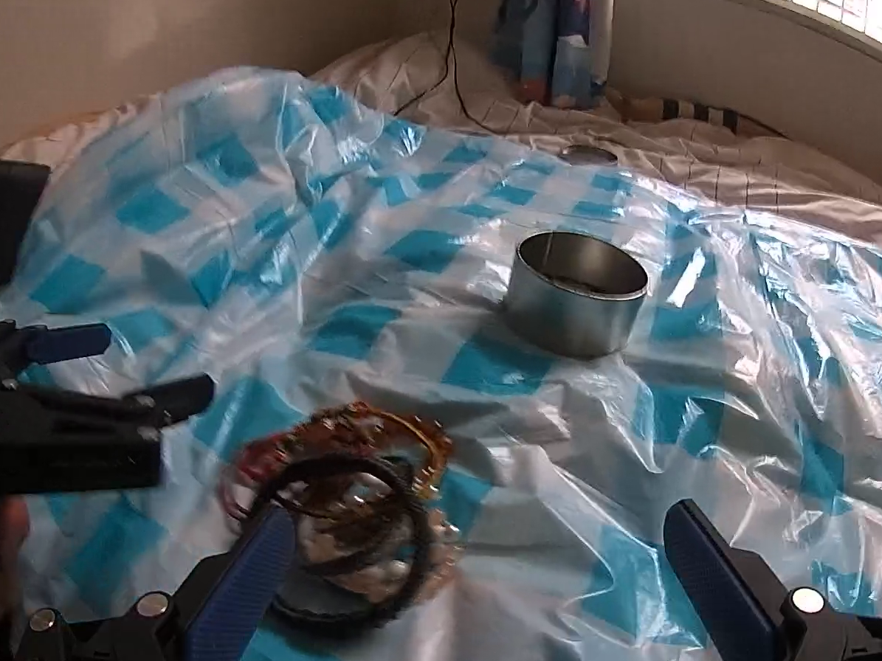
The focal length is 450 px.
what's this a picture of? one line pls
A gripper's view of a round metal tin and a heap of bracelet-like loops on a shiny checked plastic sheet.
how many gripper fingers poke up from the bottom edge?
Two
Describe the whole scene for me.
A crinkled plastic sheet with blue and white checks is spread over what looks like a bed with striped bedding. An open silver round tin sits on it, with a pile of bracelet-like bands and beaded loops closer to the camera. Dark gripper parts show at the left and bottom edges, and a bright window is at the top right.
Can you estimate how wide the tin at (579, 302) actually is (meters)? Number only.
0.090
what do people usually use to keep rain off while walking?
An umbrella or raincoat
